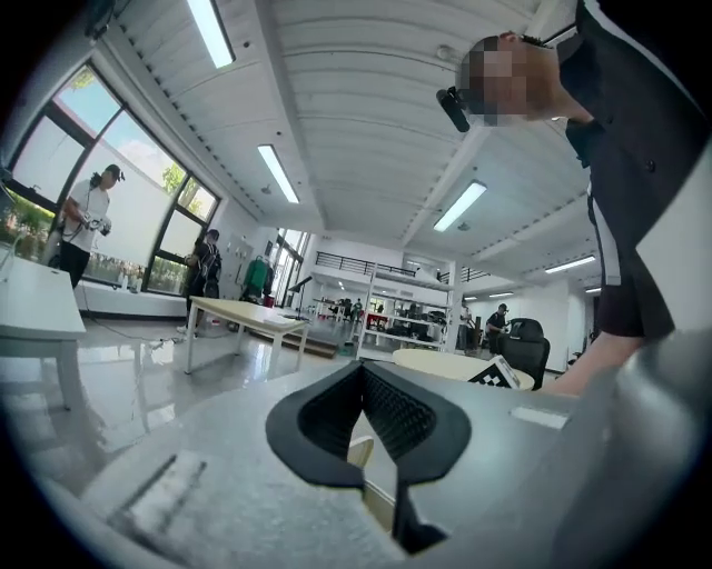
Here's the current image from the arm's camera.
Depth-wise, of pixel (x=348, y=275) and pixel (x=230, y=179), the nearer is pixel (x=230, y=179).
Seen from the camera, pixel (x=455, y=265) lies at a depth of 369 centimeters.
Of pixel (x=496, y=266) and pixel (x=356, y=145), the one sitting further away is pixel (x=496, y=266).
